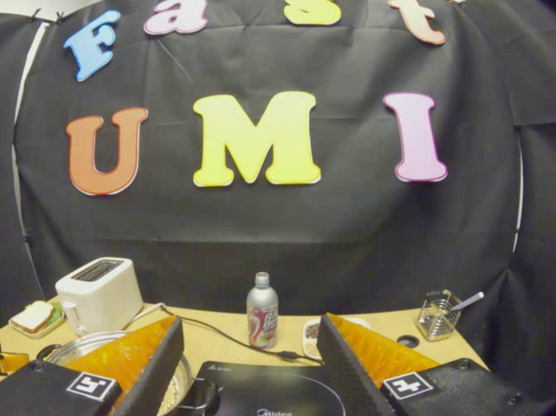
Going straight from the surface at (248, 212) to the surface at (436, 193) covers 23.1 inches.
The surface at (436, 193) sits 28.6 inches from the camera.
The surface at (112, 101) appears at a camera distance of 29.2 inches.
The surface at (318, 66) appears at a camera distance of 28.4 inches.
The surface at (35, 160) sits 29.0 inches from the camera.
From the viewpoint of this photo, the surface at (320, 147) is 29.5 inches away.
